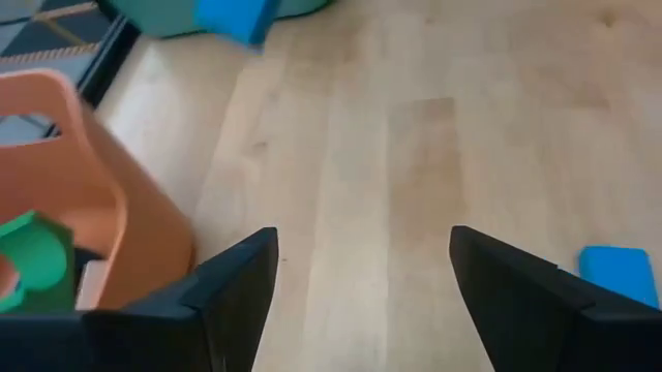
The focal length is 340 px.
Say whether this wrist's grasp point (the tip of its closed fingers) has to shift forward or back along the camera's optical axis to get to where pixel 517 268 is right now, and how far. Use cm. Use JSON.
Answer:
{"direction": "back", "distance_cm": 3.5}

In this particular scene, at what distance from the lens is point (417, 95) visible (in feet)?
0.835

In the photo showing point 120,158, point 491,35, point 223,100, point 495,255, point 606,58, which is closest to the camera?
point 495,255

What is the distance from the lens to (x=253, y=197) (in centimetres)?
24.1

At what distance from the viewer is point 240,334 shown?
76 mm

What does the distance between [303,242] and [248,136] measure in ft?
0.356

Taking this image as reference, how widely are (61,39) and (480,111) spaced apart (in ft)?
10.358

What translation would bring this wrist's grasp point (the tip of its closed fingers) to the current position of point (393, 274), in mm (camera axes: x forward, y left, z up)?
(82, -24, -30)

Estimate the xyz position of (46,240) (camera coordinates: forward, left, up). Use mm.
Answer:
(200, 173, -31)

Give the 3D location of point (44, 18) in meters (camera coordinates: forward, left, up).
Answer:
(2.630, 2.288, 1.358)

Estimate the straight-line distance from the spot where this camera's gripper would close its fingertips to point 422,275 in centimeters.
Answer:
9.3

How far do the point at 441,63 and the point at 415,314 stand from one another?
19.3 cm

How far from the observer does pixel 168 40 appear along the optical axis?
378 millimetres

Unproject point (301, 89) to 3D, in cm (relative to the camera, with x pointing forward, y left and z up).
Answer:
(28.7, 2.8, 8.6)

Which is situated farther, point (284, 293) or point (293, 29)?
point (293, 29)

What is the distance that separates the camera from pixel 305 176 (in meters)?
0.240

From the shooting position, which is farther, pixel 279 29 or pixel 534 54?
pixel 279 29

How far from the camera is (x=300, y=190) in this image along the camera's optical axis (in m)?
0.235

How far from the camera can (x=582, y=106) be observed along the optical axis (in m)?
0.217

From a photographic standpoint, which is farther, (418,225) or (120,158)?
(418,225)

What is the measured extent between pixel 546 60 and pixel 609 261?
15.7 cm

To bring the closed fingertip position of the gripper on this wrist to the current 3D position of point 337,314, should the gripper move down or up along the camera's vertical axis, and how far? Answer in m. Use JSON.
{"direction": "down", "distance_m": 0.051}

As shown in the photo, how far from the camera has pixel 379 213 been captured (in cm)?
21.3

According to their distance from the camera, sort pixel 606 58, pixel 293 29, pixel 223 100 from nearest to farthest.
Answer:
1. pixel 606 58
2. pixel 223 100
3. pixel 293 29

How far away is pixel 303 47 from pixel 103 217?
22.3 cm

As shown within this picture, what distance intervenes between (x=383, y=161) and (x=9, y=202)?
26.4 cm

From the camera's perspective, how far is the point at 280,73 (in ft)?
0.998
